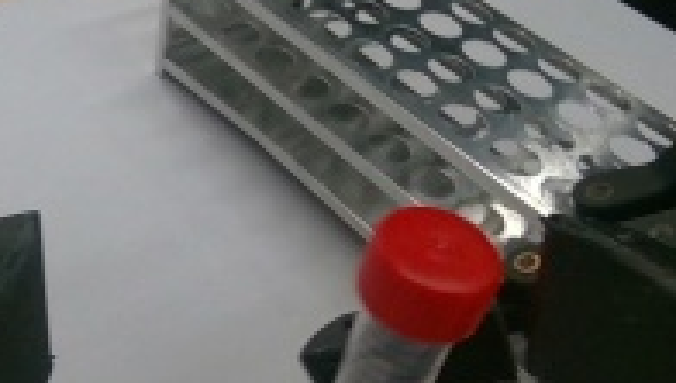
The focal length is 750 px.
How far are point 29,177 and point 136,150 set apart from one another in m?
0.052

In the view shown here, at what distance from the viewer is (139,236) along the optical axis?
11.90 inches

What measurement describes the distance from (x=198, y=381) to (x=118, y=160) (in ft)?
0.393

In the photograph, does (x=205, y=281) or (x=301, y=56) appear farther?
(x=301, y=56)

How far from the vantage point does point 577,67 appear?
1.106 ft

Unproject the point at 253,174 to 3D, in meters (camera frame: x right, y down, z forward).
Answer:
(-0.040, -0.008, 0.348)

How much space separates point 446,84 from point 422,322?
198 millimetres

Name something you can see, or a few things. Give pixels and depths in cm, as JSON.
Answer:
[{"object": "metal rack", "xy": [398, 46], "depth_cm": 32.2}]

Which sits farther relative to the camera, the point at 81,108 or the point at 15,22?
the point at 15,22

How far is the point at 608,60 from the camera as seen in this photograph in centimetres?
51.9

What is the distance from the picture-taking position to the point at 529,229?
288 millimetres

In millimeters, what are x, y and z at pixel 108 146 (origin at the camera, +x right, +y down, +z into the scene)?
(-106, -21, 336)

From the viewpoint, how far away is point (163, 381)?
0.840 feet

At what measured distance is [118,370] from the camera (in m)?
0.254

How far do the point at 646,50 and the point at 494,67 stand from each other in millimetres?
265

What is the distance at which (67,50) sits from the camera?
38.1 centimetres

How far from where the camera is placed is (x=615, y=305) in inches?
3.62

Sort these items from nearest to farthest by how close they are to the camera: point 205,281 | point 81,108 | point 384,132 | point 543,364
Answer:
point 543,364
point 205,281
point 384,132
point 81,108
